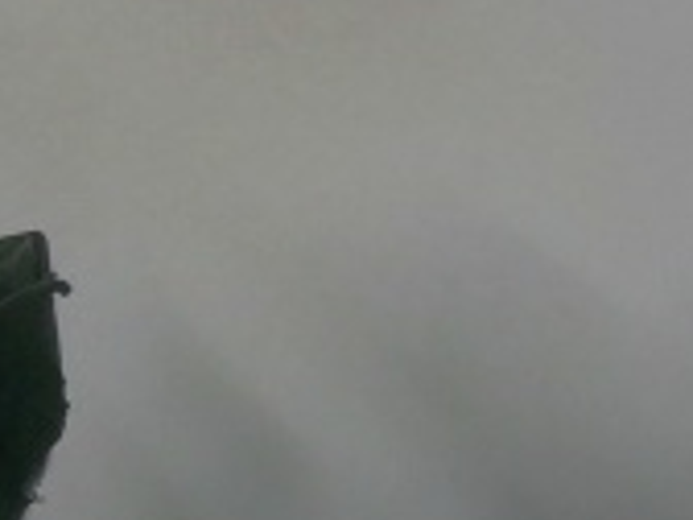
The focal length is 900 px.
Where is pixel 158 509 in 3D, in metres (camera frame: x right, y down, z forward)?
(-0.028, 0.038, 0.141)

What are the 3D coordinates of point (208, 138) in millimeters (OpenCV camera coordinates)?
(-29, -26, 190)

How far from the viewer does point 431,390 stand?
0.150 metres

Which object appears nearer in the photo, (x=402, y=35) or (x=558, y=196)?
(x=558, y=196)

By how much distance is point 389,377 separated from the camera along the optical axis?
15.2 centimetres

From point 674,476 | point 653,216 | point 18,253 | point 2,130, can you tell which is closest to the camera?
point 18,253

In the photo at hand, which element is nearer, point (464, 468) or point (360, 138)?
point (464, 468)

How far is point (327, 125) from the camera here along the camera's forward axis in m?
0.190

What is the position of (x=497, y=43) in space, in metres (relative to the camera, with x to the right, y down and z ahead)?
(0.035, -0.050, 0.202)

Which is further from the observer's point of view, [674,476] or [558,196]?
[558,196]

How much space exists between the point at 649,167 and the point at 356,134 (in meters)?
0.060

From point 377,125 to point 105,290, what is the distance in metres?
0.065

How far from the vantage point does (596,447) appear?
14.1 centimetres

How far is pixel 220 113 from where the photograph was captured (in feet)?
0.639

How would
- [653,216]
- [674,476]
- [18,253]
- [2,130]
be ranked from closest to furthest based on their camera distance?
[18,253] < [674,476] < [653,216] < [2,130]

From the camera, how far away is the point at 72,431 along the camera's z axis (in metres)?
0.151

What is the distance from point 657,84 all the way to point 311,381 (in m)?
0.101

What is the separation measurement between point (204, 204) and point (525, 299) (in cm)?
6.6

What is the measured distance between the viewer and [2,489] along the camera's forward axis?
7.7 centimetres

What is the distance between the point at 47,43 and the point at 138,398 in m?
0.101

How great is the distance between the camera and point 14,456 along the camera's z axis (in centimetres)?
7.9

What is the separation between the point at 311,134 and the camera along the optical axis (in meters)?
0.189

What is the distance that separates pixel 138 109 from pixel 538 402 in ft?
0.353
